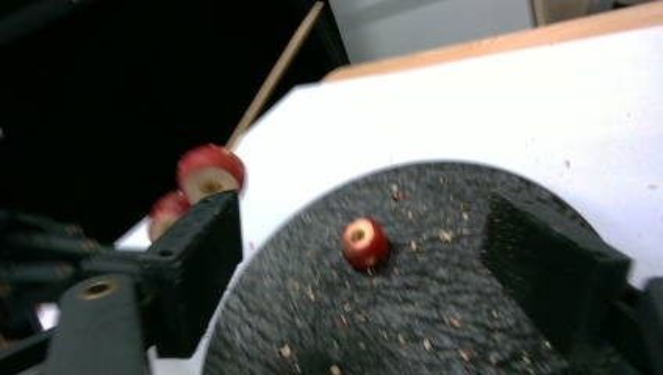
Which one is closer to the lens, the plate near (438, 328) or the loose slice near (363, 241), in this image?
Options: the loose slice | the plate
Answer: the plate
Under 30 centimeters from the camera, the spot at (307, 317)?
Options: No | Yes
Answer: Yes
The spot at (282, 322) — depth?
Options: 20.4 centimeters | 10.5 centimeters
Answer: 20.4 centimeters
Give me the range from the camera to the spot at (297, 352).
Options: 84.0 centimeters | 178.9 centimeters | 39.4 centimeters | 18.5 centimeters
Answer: 18.5 centimeters
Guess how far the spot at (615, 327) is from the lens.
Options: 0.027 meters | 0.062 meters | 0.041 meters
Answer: 0.062 meters
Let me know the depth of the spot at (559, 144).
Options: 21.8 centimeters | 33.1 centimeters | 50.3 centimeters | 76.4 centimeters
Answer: 21.8 centimeters
